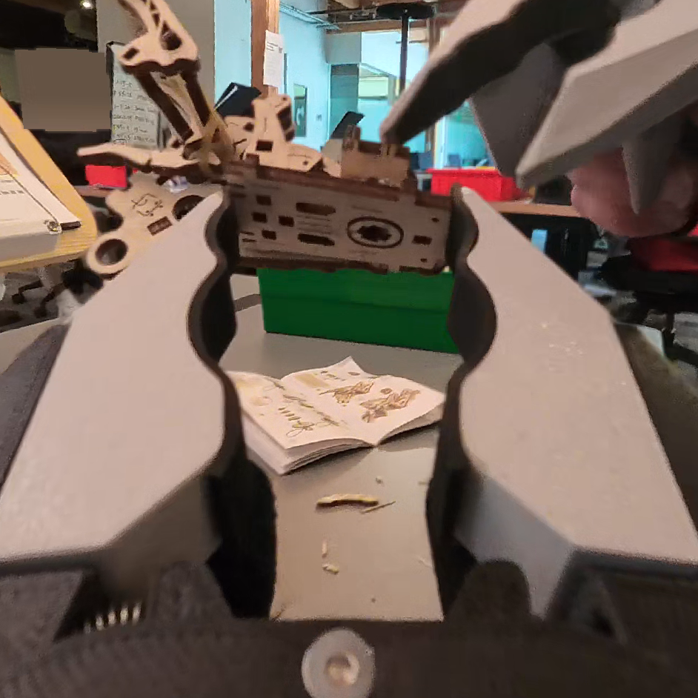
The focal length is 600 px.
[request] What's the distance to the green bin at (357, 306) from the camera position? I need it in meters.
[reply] 0.740
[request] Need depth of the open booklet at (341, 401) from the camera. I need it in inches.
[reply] 22.4
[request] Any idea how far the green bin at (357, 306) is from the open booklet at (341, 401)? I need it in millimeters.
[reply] 199
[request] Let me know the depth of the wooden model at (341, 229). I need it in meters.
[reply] 0.132
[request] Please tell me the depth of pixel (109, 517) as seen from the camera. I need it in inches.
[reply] 2.7
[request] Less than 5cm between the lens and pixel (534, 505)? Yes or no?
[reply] No.
